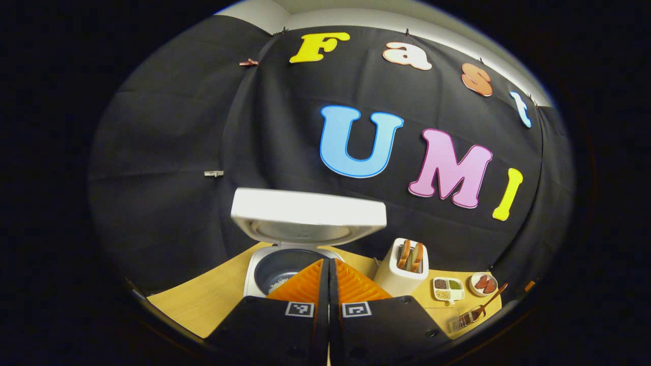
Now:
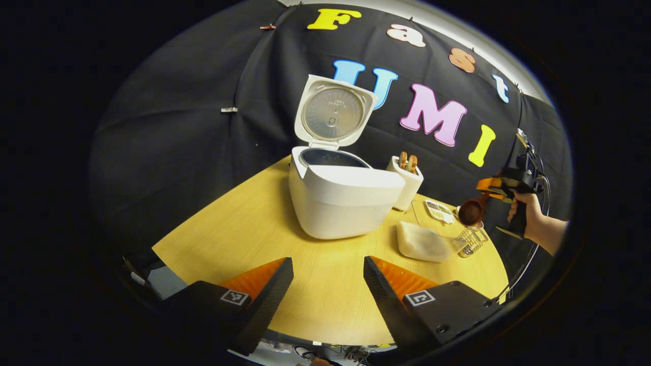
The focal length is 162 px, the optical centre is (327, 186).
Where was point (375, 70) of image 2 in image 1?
[373, 116]
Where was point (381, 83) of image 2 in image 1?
[382, 135]
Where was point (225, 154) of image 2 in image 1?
[214, 218]
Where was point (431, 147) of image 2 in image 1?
[448, 214]
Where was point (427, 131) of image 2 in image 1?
[443, 195]
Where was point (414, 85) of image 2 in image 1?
[425, 132]
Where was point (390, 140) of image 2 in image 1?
[396, 213]
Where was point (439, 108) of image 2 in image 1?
[459, 159]
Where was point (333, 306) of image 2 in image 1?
out of view
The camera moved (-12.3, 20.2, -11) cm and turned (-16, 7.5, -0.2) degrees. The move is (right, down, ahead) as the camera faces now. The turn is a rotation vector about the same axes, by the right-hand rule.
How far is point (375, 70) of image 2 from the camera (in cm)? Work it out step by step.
In image 1: (373, 116)
Lens distortion: too large to triangulate
Estimated depth ~ 57.6 cm
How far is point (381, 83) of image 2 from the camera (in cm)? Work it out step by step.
In image 1: (382, 135)
Lens distortion: too large to triangulate
Estimated depth ~ 60.9 cm
